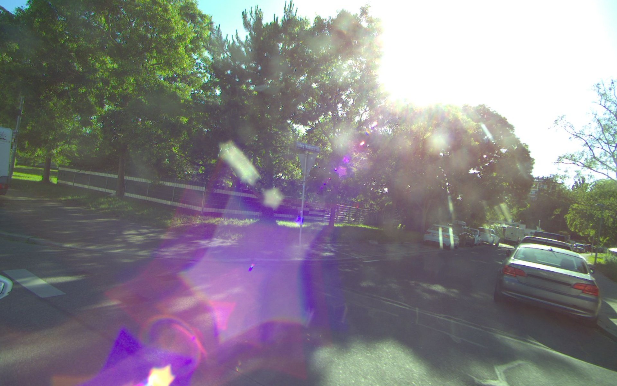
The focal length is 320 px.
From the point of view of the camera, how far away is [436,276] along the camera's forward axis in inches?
369

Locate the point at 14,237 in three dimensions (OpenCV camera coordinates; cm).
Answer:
(-622, 73, 667)

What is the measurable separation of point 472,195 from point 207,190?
29.0 metres

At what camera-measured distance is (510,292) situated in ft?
20.9

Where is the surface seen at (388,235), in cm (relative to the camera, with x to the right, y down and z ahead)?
(475, 201, 1931)

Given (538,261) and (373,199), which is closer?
(538,261)

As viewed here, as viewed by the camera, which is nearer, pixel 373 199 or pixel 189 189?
pixel 189 189

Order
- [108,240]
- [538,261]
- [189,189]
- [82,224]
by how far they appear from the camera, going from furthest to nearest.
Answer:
[189,189] > [82,224] > [108,240] > [538,261]

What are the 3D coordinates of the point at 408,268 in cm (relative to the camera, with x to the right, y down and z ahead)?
(320, 208, 1028)

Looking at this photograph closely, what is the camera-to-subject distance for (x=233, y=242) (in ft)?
31.5

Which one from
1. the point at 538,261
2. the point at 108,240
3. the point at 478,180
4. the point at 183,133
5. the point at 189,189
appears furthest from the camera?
the point at 478,180

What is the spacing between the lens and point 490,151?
116 ft

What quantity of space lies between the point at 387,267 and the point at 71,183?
25.7 metres

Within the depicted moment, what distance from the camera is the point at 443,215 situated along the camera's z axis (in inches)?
1356

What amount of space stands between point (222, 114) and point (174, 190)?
23.1ft

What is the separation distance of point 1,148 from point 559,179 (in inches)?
1575

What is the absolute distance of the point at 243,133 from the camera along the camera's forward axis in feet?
36.2

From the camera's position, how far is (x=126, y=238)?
795cm

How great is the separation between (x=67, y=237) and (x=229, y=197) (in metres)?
10.4

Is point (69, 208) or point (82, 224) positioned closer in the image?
point (82, 224)

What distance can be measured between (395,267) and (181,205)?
1211cm

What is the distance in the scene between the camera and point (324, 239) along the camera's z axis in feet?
42.3

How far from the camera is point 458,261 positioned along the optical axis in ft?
47.7
